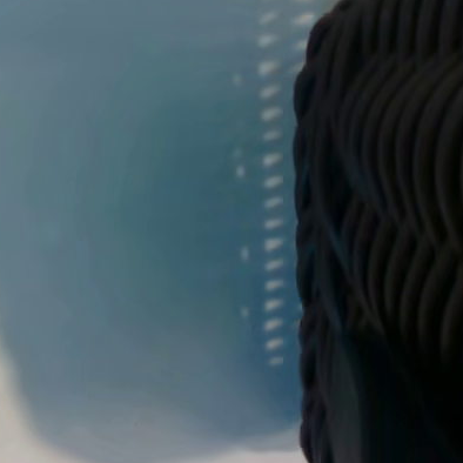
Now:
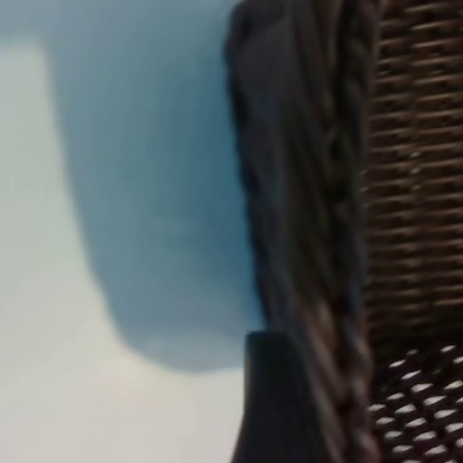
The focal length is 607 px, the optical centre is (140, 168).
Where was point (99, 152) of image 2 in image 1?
[84, 186]
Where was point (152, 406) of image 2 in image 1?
out of view
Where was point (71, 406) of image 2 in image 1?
out of view
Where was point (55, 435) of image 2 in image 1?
out of view
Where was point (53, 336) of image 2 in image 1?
[6, 423]
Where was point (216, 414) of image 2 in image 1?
out of view
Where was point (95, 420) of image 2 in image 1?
out of view
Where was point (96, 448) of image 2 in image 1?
out of view
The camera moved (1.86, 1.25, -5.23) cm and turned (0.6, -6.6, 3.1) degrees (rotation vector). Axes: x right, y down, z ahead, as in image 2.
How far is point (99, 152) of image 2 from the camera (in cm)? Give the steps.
Match in image 1: (84, 186)
Lens distortion: small
With the camera's turn undone = (84, 186) rotated by (-0.6, 6.6, -3.1) degrees = (155, 193)
Disparity in x = 155 - 99 = 56 px
Pixels from centre = 155 - 140 = 15 px
Depth = (focal length × move right - pixels from centre × move ahead) / disparity = (607 × 1.86 - 15 × (-5.23)) / 56 = (1129.02 - (-78.45)) / 56 = 1207.47 / 56 = 21.6 cm
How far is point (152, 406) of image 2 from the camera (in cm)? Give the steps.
Match in image 1: out of view, so can't triangulate
Estimated depth ≈ 24.7 cm
